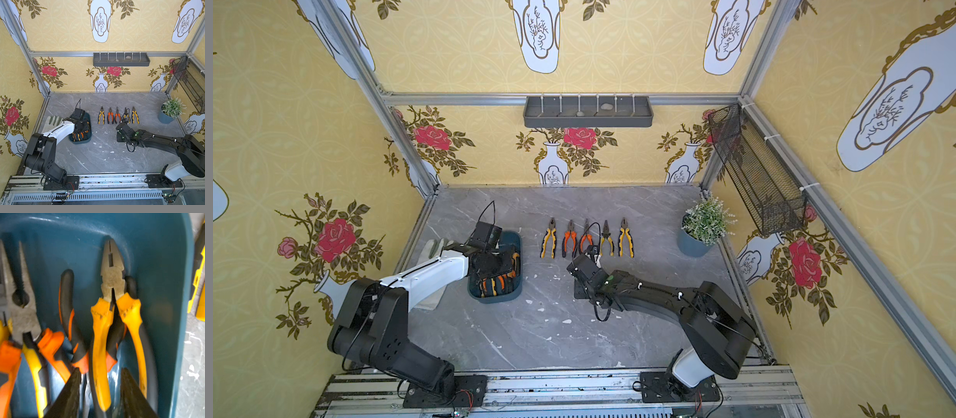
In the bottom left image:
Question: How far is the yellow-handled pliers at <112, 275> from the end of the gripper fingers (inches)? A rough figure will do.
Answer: ~3 inches

